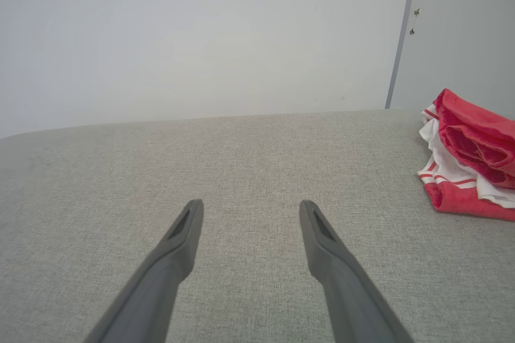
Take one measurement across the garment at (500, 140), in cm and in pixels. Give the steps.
Physical size: about 5.3 cm
Edge pixels: (488, 180), (508, 119)
Size in the image = sqrt((508 - 488)^2 + (180 - 119)^2) = 64 px
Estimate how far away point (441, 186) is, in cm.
20.6
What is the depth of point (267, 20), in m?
0.526
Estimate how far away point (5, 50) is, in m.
0.589
